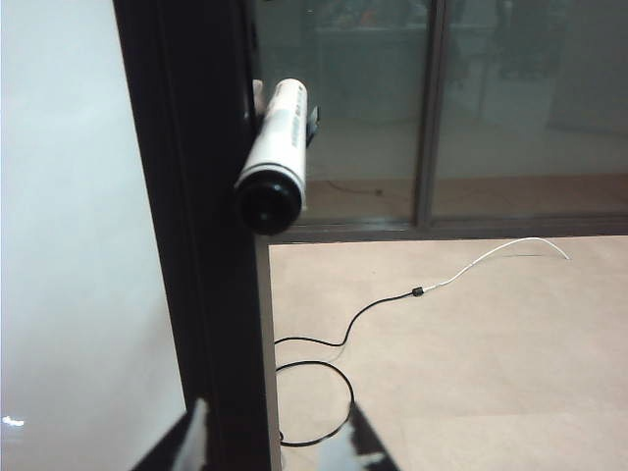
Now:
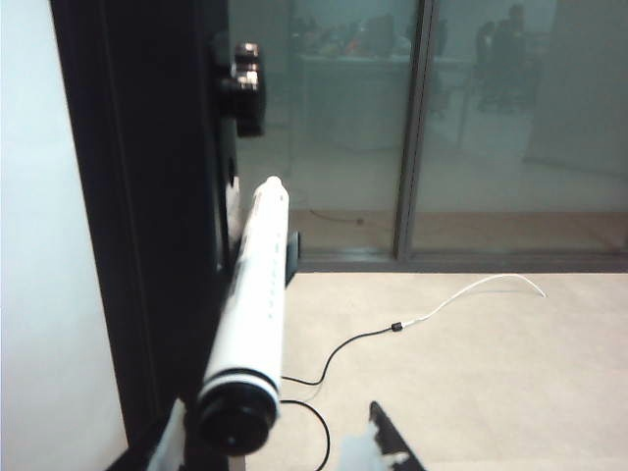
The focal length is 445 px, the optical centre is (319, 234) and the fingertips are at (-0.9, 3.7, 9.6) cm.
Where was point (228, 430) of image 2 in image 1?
[261, 209]
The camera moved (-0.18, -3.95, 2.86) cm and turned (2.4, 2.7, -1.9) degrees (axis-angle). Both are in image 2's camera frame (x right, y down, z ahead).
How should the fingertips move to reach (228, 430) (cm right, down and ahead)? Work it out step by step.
Same point in image 1: (261, 209)
Lens distortion: small
Without the rotation = (261, 209) rotated by (-2.4, -2.7, 1.9) degrees = (240, 225)
Parallax in y = 225 - 430 = -205 px
Pixels from centre = 225 - 234 = -9 px
Depth = (focal length * move down - pixels from centre * move ahead) / parallax = (445 * (-3.95) - (-9) * 2.86) / (-205) = (-1757.75 - (-25.74)) / (-205) = -1732.01 / (-205) = 8.4 cm
Right of the camera = (x - centre x) * depth / focal length = (228 - 319) * 8.4 / 445 = -1.7 cm
Down from the camera = (y - centre y) * depth / focal length = (430 - 234) * 8.4 / 445 = 3.7 cm
Offset = (right, down, depth) - fingertips = (-1.7, 3.7, 8.4) - (-0.9, 3.7, 9.6) = (-0.8, 0.0, -1.2) cm
Is that point where the fingertips would close? yes
